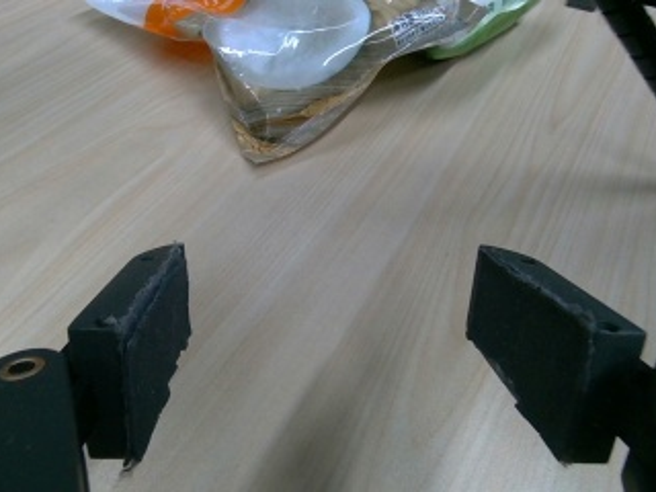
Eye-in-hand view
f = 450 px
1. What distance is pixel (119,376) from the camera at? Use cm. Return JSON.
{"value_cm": 6.6}
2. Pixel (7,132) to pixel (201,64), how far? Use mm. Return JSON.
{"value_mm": 115}
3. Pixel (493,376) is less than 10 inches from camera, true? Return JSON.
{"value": true}
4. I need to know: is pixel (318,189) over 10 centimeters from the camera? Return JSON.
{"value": true}
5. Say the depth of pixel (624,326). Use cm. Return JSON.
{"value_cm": 7.2}
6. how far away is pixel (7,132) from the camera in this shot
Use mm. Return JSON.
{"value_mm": 217}
